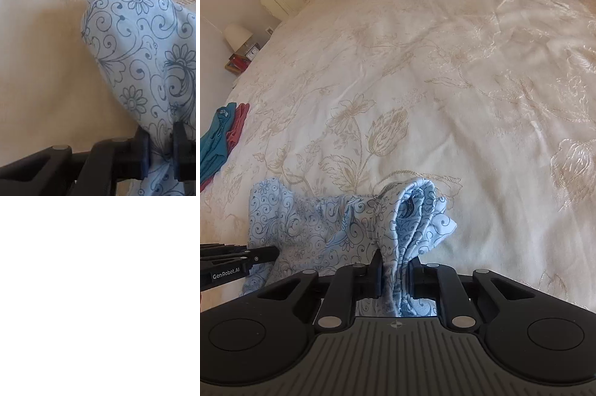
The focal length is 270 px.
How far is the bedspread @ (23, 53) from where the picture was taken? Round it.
19 centimetres.
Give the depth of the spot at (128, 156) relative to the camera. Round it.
10 centimetres.
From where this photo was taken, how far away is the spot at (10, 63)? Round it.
19 centimetres.
